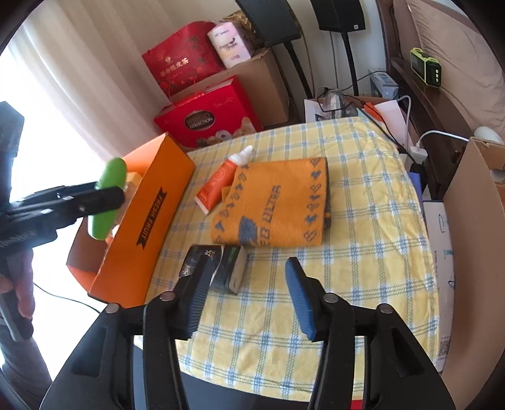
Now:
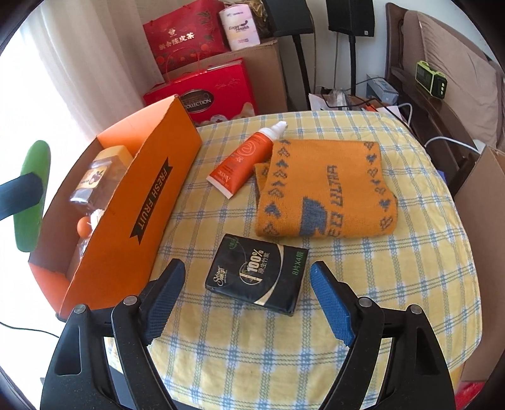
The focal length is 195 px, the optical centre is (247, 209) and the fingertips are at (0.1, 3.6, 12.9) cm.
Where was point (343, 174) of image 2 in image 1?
[284, 192]
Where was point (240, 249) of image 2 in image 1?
[199, 253]
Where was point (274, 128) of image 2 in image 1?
[242, 153]
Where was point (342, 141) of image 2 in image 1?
[293, 160]
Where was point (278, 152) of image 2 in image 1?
[238, 177]
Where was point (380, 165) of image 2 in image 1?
[325, 180]
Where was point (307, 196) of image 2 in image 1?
[244, 216]
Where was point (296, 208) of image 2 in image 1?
[235, 225]
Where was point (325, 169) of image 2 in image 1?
[270, 189]
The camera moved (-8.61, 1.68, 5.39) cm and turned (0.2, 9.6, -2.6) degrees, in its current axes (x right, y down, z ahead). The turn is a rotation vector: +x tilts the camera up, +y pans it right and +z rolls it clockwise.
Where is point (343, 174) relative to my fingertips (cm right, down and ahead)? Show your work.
Same point in image 1: (284, 192)
Lens distortion: too large to triangulate
Depth ~ 16.8 cm
Right of the camera ~ 9.2 cm
Down from the camera ~ -3.4 cm
From the fingertips = (right, down, depth) - fingertips = (9.2, -3.4, 16.8) - (0.1, 3.6, 12.9) = (9.1, -7.0, 3.9) cm
Is that point where the fingertips would close? no
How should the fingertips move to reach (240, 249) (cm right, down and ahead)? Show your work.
Same point in image 1: (199, 253)
Lens distortion: small
With the camera's turn undone = (199, 253) rotated by (-0.2, -9.6, 2.6) degrees = (160, 253)
Parallax in x = 160 - 240 = -80 px
Pixels from centre = 160 - 247 = -87 px
Depth = (focal length * move right - pixels from centre * move ahead) / parallax = (195 * (-8.61) - (-87) * 5.39) / (-80) = (-1678.95 - (-468.93)) / (-80) = -1210.02 / (-80) = 15.1 cm
Right of the camera = (x - centre x) * depth / focal length = (240 - 247) * 15.1 / 195 = -0.5 cm
Down from the camera = (y - centre y) * depth / focal length = (249 - 209) * 15.1 / 195 = 3.1 cm
From the fingertips = (right, down, depth) - fingertips = (-0.5, 3.1, 15.1) - (0.1, 3.6, 12.9) = (-0.6, -0.5, 2.2) cm
Is that point where the fingertips would close? no
